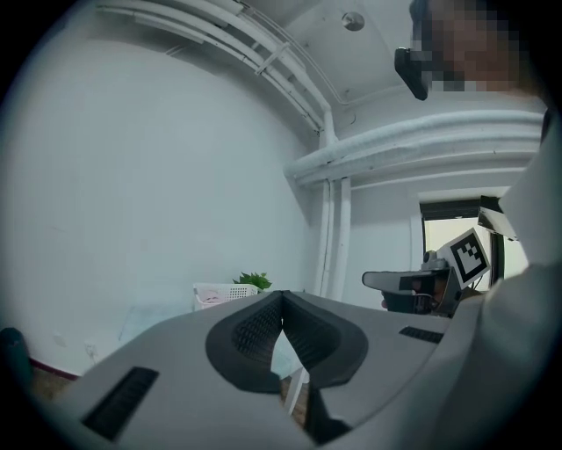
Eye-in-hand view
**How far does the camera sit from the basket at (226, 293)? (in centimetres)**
67.0 centimetres

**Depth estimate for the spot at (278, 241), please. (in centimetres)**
121.0 centimetres

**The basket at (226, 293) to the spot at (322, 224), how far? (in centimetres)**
96.7 centimetres

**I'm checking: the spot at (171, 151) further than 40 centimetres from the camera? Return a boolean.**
true

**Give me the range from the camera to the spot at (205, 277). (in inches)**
29.5 inches

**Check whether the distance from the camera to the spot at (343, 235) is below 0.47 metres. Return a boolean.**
false

